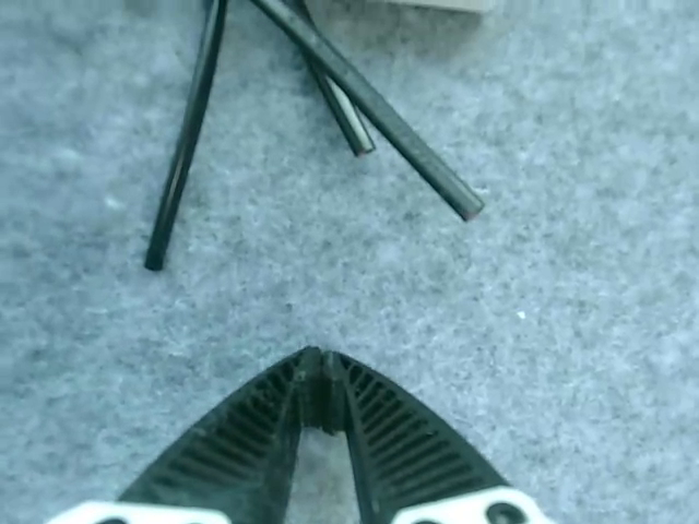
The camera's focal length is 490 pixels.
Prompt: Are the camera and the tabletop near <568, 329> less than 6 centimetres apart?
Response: Nope

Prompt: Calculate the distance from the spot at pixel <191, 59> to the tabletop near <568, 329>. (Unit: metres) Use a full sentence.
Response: The tabletop near <568, 329> lies at a distance from the spot at pixel <191, 59> of about 0.115 metres.

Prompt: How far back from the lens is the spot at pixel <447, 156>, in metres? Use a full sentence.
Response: The spot at pixel <447, 156> has a depth from the camera of 0.124 metres.

